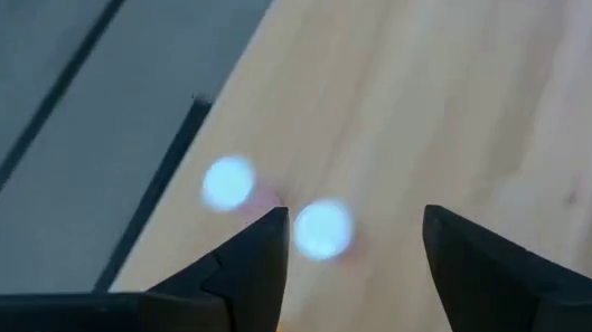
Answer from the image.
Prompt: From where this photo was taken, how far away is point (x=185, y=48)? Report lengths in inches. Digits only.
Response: 58.5

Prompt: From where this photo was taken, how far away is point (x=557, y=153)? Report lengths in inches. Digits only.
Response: 13.5

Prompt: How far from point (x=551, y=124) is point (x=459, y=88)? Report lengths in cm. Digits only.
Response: 18.9

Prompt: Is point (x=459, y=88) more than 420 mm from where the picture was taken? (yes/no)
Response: No

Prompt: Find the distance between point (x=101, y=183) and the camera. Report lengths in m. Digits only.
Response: 1.390

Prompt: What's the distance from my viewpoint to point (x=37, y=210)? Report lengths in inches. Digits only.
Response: 55.9

